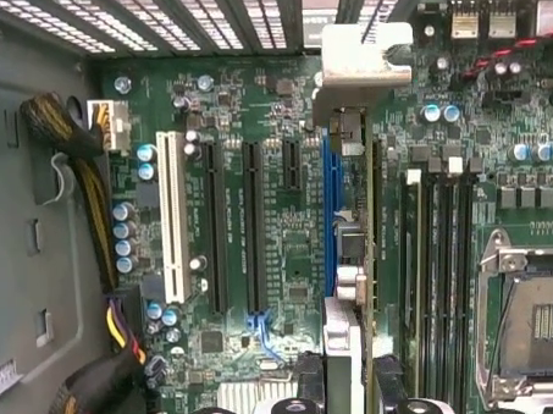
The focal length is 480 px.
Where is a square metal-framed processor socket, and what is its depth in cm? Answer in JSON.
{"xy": [546, 318], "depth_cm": 26.2}
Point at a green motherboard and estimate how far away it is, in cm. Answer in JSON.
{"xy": [234, 109], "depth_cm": 24.6}
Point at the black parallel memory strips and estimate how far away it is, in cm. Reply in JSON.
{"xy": [442, 255], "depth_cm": 25.4}
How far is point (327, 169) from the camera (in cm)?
24.3
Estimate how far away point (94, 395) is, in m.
0.197
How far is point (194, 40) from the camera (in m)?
0.213
